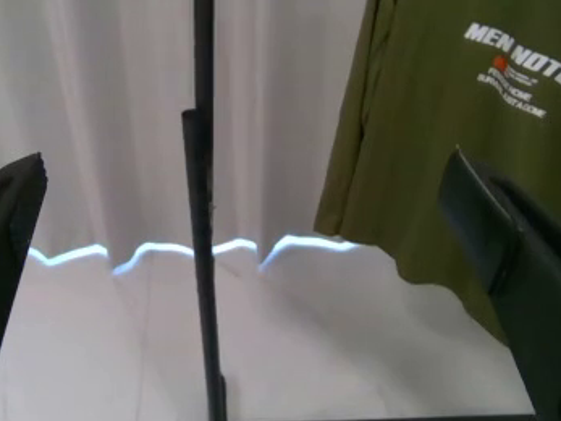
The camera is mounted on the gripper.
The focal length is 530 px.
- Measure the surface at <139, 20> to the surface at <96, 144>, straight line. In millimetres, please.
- About 333 millimetres apart.
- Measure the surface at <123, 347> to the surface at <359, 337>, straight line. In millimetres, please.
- About 570 millimetres apart.
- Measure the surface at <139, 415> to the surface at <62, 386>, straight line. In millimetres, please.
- About 199 millimetres apart.
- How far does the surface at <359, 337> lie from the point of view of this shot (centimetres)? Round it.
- Depth: 132 centimetres.
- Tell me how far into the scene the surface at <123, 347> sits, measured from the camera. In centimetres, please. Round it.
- It's 124 centimetres away.
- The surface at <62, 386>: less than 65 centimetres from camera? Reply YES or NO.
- NO.
